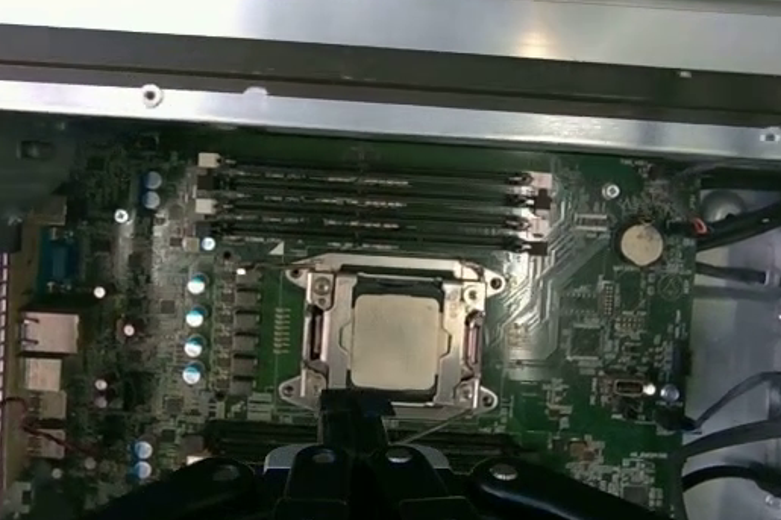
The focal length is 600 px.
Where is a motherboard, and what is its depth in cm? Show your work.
Pixel: (229, 275)
Edge pixels: (19, 313), (687, 338)
Span in the image = √((687 - 19)² + (338 - 313)²) = 668 px
True span ≈ 30.9 cm
Depth = focal length × true span / span in the image = 600 × 30.9 / 668 = 27.8 cm
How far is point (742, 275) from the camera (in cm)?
30.2
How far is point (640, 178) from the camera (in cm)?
28.7
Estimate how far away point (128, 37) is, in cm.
13.2
